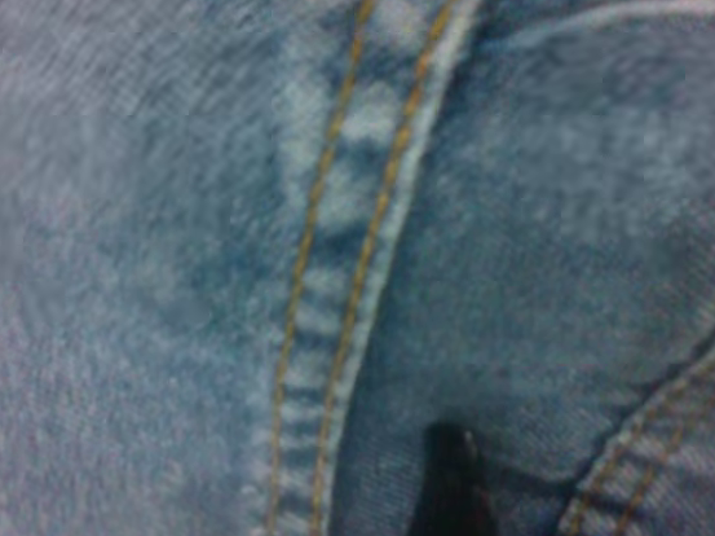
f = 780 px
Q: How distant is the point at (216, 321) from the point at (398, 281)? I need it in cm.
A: Estimated: 2.7cm.
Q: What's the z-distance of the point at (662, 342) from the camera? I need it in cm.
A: Looks like 10.7cm.
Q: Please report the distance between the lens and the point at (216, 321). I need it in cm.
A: I'd say 11.3cm.
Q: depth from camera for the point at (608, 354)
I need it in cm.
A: Close to 10.7cm.
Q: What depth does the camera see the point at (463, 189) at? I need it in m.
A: The point at (463, 189) sits about 0.105m away.
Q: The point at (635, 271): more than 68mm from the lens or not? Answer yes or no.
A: yes
